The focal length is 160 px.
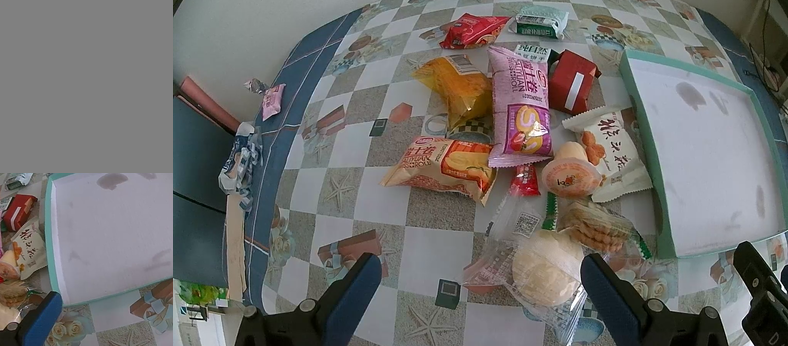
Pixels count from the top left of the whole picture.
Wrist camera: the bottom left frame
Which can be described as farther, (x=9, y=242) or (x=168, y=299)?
(x=9, y=242)

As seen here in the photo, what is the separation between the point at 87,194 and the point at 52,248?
0.119 metres

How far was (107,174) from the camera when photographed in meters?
0.270

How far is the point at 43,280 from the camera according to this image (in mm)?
230

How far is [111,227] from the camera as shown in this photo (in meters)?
0.227

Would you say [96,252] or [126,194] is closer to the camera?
[96,252]

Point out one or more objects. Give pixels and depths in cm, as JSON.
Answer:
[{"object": "teal-rimmed tray", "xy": [51, 245], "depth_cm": 21.7}]

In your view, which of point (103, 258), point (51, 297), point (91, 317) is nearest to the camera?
point (51, 297)

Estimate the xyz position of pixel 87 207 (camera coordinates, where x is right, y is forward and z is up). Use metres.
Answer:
(-0.001, 0.252, 0.085)

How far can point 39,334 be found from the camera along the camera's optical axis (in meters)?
0.082

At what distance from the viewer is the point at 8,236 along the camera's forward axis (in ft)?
0.924

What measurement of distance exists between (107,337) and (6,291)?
14.3 cm

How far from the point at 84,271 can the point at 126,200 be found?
0.430 ft

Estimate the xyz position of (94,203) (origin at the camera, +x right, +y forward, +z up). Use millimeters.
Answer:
(10, 251, 93)

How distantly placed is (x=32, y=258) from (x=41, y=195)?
0.143 meters

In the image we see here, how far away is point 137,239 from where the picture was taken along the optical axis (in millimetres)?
211

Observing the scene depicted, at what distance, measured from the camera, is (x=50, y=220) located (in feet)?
0.774

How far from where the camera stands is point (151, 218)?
21.6cm
